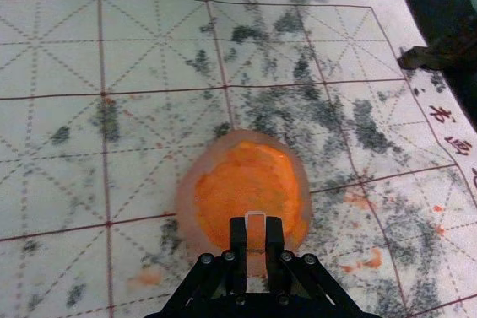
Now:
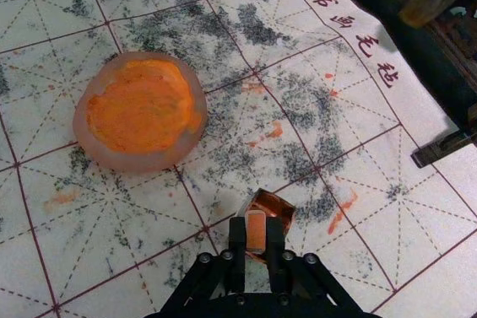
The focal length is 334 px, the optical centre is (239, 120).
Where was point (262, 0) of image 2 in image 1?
[378, 99]
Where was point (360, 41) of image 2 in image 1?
[476, 176]
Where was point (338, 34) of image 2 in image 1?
[453, 160]
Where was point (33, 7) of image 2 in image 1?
[159, 51]
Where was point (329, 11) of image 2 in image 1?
[445, 129]
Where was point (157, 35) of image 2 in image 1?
[270, 113]
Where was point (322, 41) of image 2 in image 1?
[436, 165]
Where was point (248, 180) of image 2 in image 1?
hidden
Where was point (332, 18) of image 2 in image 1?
[447, 139]
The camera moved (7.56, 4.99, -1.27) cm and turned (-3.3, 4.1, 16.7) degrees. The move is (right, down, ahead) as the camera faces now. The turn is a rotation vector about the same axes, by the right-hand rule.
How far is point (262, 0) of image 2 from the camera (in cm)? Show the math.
In image 1: (378, 99)
Lens distortion: small
Corrected for the turn = (378, 99) rotated by (3.3, -4.1, -16.7) degrees = (338, 46)
Parallax in x = 338 - 262 = 76 px
Pixels from centre = 338 - 239 = 99 px
Depth = (focal length * move right - pixels from centre * move ahead) / parallax = (334 * 7.56 - 99 * (-1.27)) / 76 = (2525.04 - (-125.73)) / 76 = 2650.77 / 76 = 34.9 cm
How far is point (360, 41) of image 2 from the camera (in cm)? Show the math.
In image 1: (476, 176)
Lens distortion: small
Corrected for the turn = (476, 176) rotated by (3.3, -4.1, -16.7) degrees = (445, 91)
Parallax in x = 445 - 360 = 85 px
Pixels from centre = 445 - 239 = 206 px
Depth = (focal length * move right - pixels from centre * move ahead) / parallax = (334 * 7.56 - 206 * (-1.27)) / 85 = (2525.04 - (-261.62)) / 85 = 2786.66 / 85 = 32.8 cm
